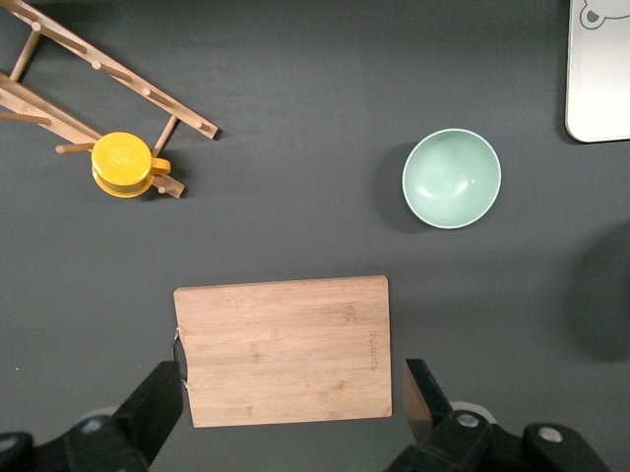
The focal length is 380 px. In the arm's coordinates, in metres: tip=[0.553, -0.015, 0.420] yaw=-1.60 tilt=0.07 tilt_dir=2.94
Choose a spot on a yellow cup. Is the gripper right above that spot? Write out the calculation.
Yellow cup: pixel (125, 169)
Going straight down, the gripper lands at: (314, 238)
Error right in the picture ~ -0.227 m
Error up in the picture ~ 0.105 m
Picture right, in the arm's axes = (cos(yaw), sin(yaw)) = (cos(-1.60), sin(-1.60)) = (-0.029, -1.000)
Picture up, in the arm's axes = (-sin(yaw), cos(yaw)) = (1.000, -0.029)
Move = error right * picture right + error up * picture up = -0.227 * (-0.029, -1.000) + 0.105 * (1.000, -0.029) = (0.112, 0.224) m
Target = tip + move = (0.553, -0.015) + (0.112, 0.224) = (0.665, 0.209) m
Length of the move = sqrt(0.112**2 + 0.224**2) = 0.250 m
Lined up (within 0.02 m)? 0.250 >= 0.02, so no
